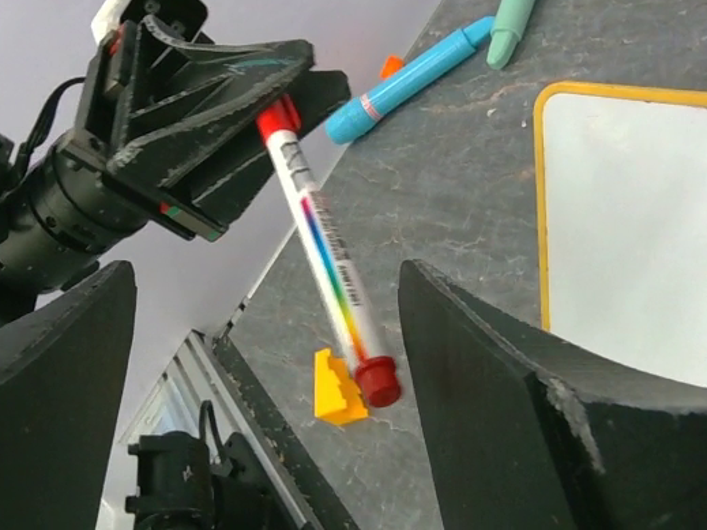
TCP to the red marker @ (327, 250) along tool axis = 0.9 cm
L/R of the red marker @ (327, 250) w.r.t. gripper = Right
